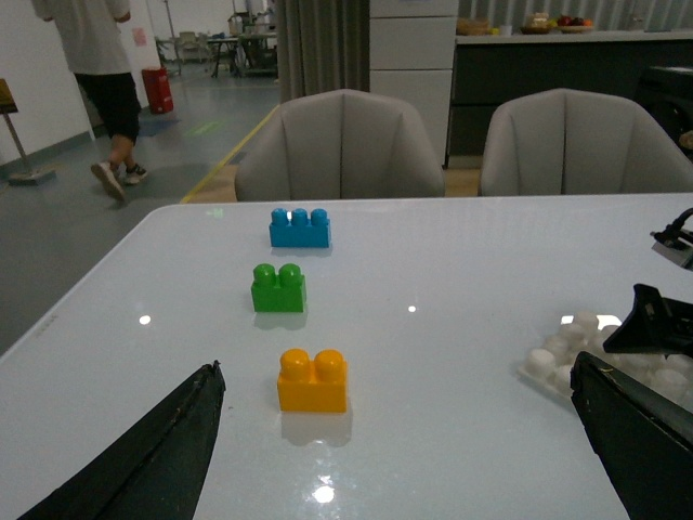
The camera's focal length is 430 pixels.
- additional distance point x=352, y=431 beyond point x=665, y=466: 32.1 cm.
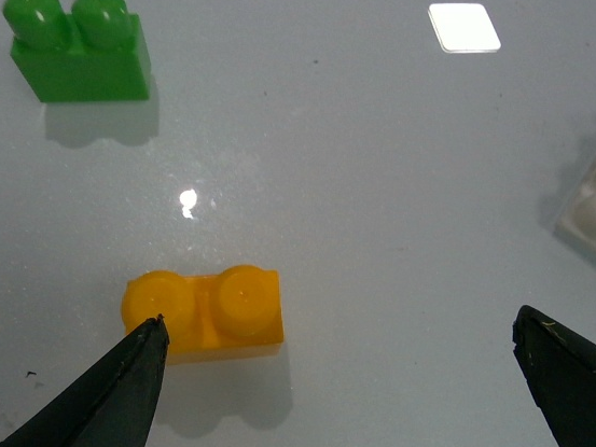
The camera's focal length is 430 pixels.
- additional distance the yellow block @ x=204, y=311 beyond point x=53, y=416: 9.9 cm.
